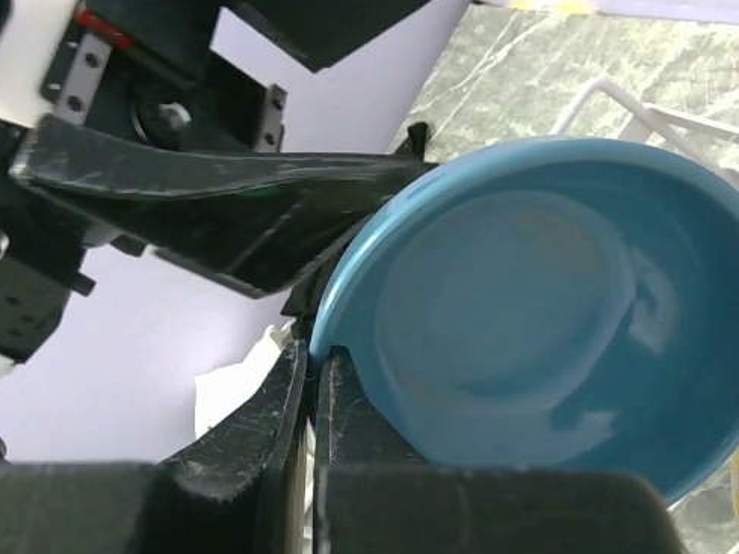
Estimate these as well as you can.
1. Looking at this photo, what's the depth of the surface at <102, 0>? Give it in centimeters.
Approximately 21.0 cm.
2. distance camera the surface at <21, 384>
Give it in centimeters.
Close to 78.1 cm.
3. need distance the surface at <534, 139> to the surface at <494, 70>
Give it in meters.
approx 0.491 m
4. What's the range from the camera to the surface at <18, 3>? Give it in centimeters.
Roughly 19.9 cm.
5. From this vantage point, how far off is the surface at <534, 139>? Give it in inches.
4.9 in from the camera.
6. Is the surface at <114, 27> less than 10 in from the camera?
yes
